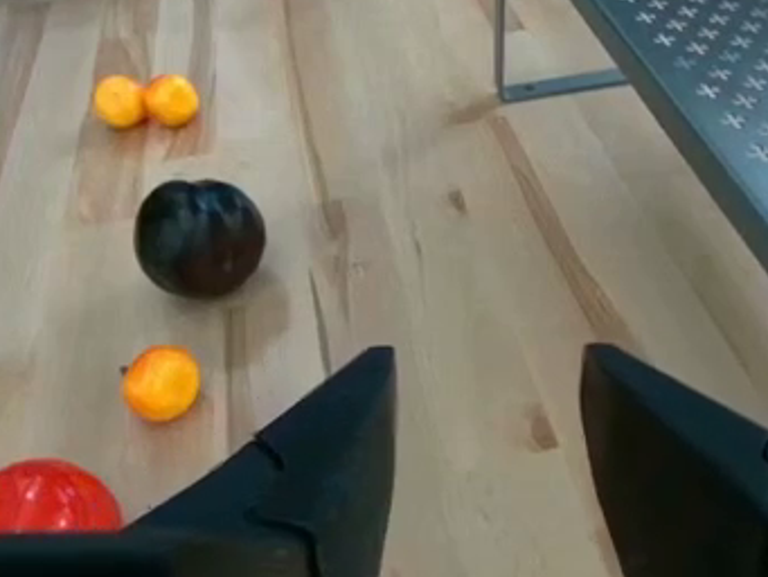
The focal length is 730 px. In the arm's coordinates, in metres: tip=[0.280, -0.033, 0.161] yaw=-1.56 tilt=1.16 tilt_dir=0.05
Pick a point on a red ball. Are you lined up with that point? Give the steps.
Red ball: pixel (37, 501)
Going straight down, the gripper lands: below the image
Error right in the image ≈ -0.158 m
Error up in the image ≈ 0.055 m
Image right, in the arm's axes = (cos(yaw), sin(yaw)) = (cos(-1.56), sin(-1.56)) = (0.011, -1.000)
Image up, in the arm's axes = (-sin(yaw), cos(yaw)) = (1.000, 0.011)
Move = error right × image right + error up × image up = -0.158 × (0.011, -1.000) + 0.055 × (1.000, 0.011) = (0.053, 0.159) m
New position = tip + move = (0.280, -0.033) + (0.053, 0.159) = (0.333, 0.126) m
Length of the move = √(0.053² + 0.159²) = 0.168 m
Lined up (within 0.02 m)? 0.168 ≥ 0.02, so no
